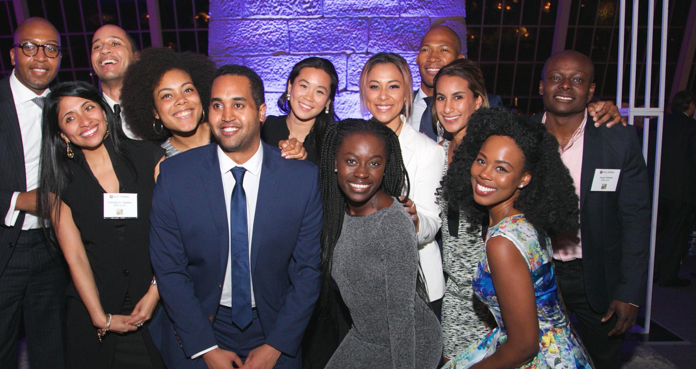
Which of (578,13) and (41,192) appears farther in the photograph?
(578,13)

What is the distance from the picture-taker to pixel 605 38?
39.3 ft

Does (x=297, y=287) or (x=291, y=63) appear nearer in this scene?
(x=297, y=287)

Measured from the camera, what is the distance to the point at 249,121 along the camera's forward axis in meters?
2.08

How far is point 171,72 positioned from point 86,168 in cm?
61

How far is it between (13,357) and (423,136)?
2.38 metres

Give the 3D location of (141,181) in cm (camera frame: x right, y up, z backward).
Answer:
(-97, 1, -228)

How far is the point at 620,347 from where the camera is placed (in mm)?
2680

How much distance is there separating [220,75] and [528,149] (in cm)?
132

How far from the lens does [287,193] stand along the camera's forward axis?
6.80 feet

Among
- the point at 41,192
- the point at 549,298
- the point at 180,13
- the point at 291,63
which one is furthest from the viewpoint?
the point at 180,13

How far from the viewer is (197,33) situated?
36.6ft

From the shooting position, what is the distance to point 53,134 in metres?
2.25

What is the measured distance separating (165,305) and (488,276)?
1.30m

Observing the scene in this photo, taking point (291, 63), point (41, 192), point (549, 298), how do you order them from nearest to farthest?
point (549, 298), point (41, 192), point (291, 63)

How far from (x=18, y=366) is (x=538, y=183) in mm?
2851

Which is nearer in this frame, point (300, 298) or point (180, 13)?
point (300, 298)

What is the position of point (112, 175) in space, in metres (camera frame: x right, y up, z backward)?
(-1.13, 0.04, -2.29)

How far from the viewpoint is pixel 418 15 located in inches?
145

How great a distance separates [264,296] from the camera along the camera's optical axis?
6.87 feet

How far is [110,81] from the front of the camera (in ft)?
10.0

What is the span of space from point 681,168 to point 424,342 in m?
4.72

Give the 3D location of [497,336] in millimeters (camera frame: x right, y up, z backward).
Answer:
(548, -560, -1911)
